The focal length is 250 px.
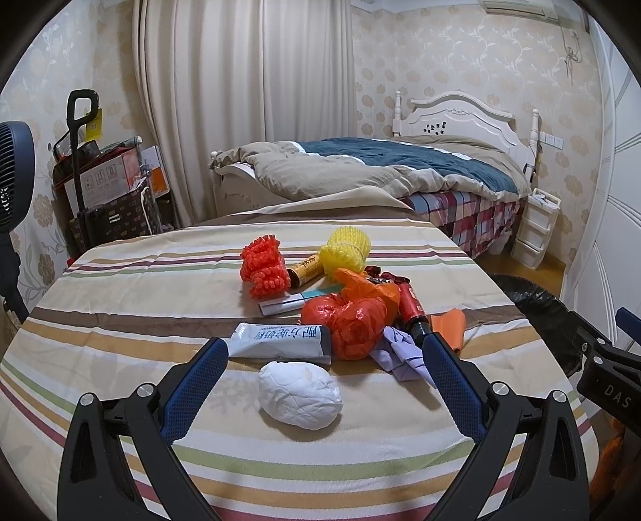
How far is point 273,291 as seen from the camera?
0.777ft

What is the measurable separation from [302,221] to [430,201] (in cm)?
43.9

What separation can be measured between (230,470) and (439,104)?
2.710 meters

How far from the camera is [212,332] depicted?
217 millimetres

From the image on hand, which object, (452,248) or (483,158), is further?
(483,158)

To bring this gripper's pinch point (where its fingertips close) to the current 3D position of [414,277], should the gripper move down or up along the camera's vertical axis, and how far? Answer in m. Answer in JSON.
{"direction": "up", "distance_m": 0.024}

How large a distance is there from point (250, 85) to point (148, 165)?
103.0 centimetres

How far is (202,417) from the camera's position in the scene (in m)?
0.143

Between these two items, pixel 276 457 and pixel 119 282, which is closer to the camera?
pixel 276 457

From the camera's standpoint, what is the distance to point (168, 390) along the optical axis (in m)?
0.066

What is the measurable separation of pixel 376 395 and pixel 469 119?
2427 millimetres

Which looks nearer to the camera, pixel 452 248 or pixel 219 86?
pixel 452 248

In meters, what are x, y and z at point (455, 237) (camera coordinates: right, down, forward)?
(0.507, -0.122, 0.829)

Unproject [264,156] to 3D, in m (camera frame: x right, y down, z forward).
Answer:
(-0.221, -0.434, 0.860)

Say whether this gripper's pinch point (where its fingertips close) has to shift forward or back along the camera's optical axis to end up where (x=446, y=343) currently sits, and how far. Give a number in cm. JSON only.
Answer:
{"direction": "back", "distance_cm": 3.8}

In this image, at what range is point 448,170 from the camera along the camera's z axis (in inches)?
28.06

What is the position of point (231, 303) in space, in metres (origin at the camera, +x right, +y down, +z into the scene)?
(-0.098, 0.038, 0.253)

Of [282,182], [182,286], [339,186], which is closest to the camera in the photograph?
[182,286]

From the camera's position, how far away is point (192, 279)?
0.949ft

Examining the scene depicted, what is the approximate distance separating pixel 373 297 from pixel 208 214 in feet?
6.465

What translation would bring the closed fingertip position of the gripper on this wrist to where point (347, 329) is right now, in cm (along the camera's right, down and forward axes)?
(1.9, 0.8, 4.2)

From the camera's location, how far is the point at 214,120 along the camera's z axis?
1514mm

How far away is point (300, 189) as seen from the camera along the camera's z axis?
0.596 meters

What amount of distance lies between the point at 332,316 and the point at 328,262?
0.078 m

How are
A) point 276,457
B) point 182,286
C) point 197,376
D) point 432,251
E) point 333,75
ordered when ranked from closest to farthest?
point 197,376 → point 276,457 → point 182,286 → point 432,251 → point 333,75

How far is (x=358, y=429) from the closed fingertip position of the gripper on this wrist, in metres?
0.080

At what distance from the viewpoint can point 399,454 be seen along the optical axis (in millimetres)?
123
